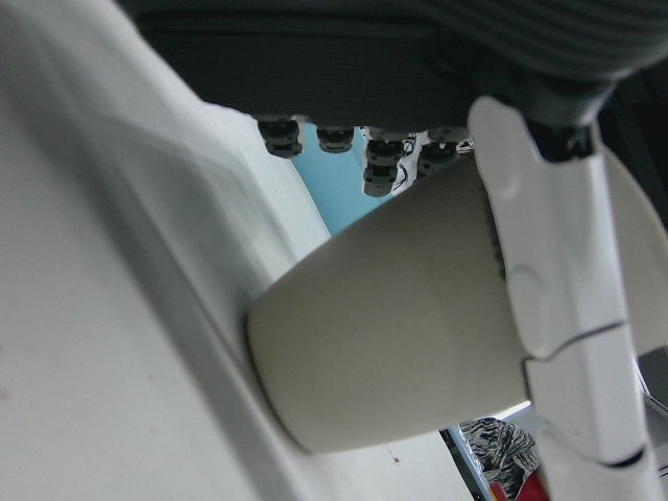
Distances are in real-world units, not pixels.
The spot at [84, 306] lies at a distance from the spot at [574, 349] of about 8.3 centimetres.
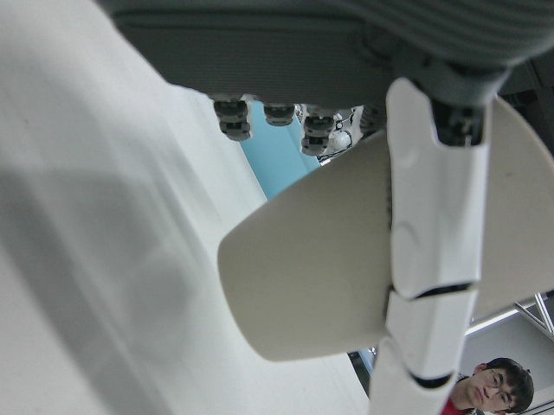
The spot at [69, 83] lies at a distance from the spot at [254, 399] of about 19.2 centimetres.
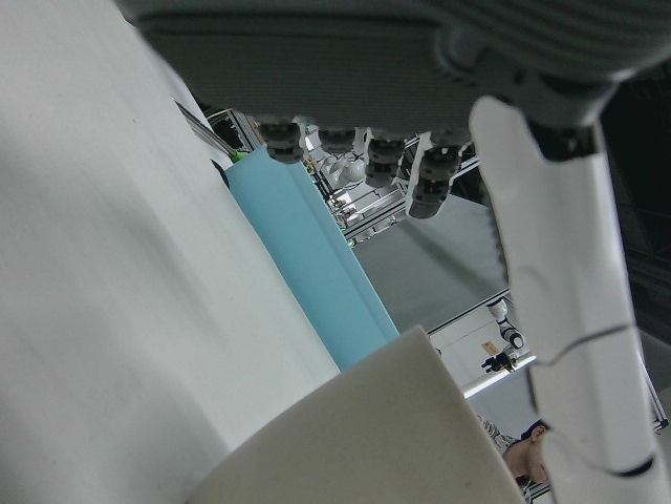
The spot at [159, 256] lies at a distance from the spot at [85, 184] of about 5.6 centimetres.
